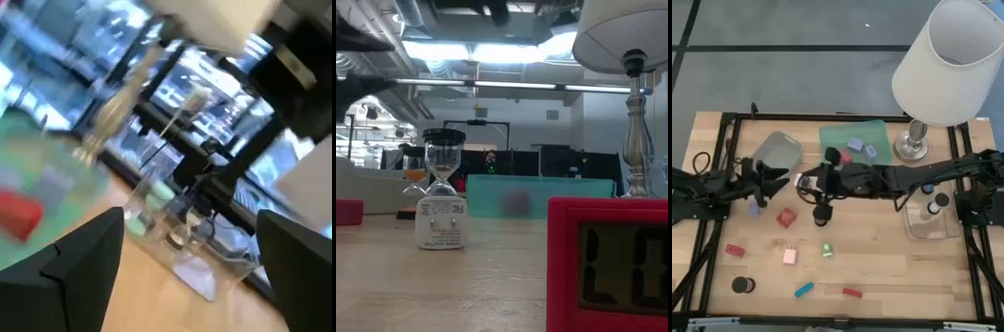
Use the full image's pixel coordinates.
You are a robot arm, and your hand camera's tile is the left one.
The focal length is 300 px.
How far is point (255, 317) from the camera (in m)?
0.62
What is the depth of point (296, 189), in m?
0.16
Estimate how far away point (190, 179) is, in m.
1.11
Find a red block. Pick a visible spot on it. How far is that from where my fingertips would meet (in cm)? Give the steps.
Where the fingertips would meet: pixel (188, 220), depth ≈ 11.0 cm
Red block: pixel (11, 211), depth ≈ 31.9 cm
Ahead = object depth − fingertip depth = 31.9 − 11.0 = 20.9 cm
Right of the fingertips ≈ -17.1 cm
Down from the fingertips ≈ 2.7 cm
Total distance = √(ahead² + right² + down²) = √(20.9² + (-17.1)² + 2.7²) = 27.1 cm
